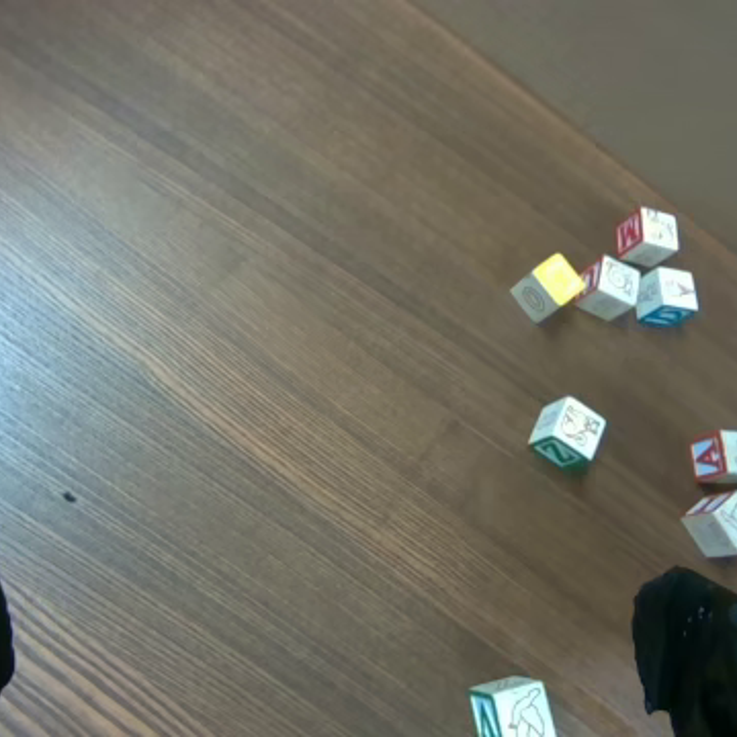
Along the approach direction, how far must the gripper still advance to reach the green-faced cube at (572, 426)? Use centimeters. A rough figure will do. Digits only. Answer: 28
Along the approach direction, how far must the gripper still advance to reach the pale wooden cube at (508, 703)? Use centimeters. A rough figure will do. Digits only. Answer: 16
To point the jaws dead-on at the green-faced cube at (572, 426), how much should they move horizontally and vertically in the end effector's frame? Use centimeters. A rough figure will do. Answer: 15 to the right, 14 down
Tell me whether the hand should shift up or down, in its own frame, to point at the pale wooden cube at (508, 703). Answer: down
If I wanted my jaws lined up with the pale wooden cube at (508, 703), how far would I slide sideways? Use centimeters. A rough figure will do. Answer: 9 to the right
